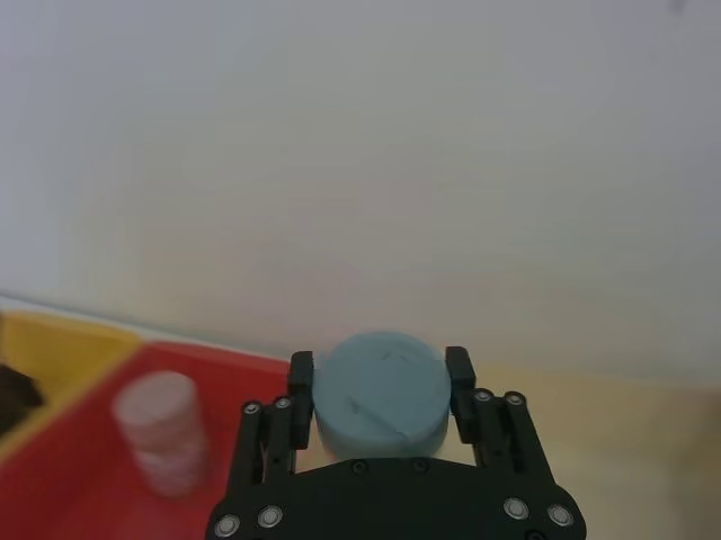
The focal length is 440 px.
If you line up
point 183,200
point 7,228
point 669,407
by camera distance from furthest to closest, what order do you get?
point 7,228
point 183,200
point 669,407

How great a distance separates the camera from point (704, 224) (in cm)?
28.2

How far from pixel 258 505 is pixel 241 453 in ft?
0.101

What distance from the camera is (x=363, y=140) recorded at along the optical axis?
0.317m

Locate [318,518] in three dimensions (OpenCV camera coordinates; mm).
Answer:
(-10, 55, 97)

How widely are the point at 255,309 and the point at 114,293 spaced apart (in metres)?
0.190

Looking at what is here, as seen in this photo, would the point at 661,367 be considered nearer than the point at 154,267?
Yes

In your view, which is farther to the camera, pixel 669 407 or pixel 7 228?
pixel 7 228

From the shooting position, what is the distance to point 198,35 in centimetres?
30.9

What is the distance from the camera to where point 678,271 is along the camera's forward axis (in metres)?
0.302

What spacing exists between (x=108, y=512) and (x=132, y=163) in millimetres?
288

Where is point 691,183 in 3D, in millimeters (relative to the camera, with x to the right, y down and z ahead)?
(204, -54, 272)

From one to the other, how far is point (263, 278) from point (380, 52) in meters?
0.225

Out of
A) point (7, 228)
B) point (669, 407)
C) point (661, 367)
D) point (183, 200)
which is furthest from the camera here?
point (7, 228)

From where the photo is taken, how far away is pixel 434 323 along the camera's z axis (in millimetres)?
382

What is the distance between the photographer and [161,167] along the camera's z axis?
1.285ft

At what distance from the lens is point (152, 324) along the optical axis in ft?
1.674

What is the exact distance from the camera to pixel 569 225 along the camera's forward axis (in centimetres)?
30.8

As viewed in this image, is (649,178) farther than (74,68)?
No

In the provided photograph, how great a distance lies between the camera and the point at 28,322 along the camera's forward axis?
40.0 centimetres

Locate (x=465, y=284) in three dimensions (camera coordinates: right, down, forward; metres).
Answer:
(0.083, 0.011, 0.355)

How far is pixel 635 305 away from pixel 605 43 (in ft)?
0.601

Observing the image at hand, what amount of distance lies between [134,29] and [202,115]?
0.074 m
